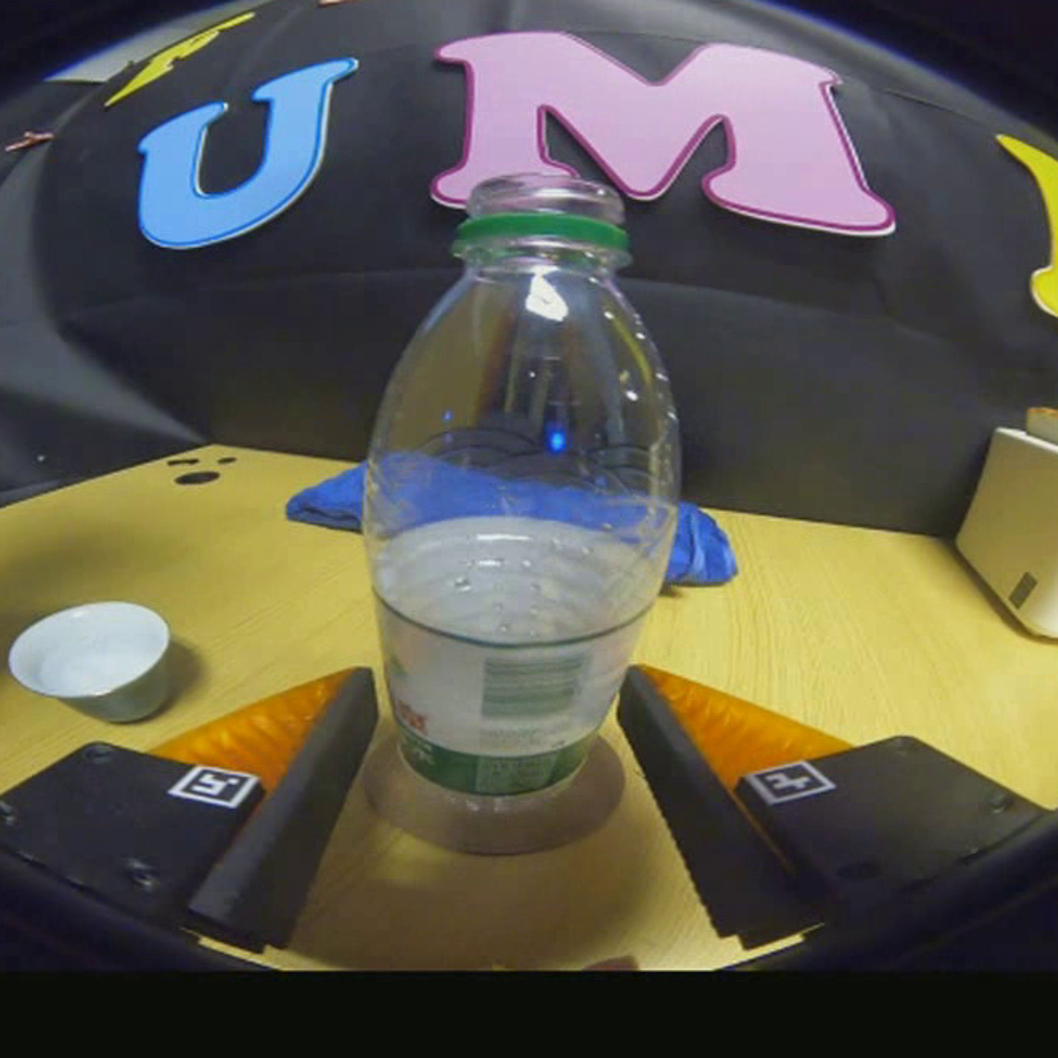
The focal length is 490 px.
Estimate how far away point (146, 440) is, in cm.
52.5
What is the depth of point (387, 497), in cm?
9.6
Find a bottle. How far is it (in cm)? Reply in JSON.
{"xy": [525, 464], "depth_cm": 8.5}
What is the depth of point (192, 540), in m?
0.35
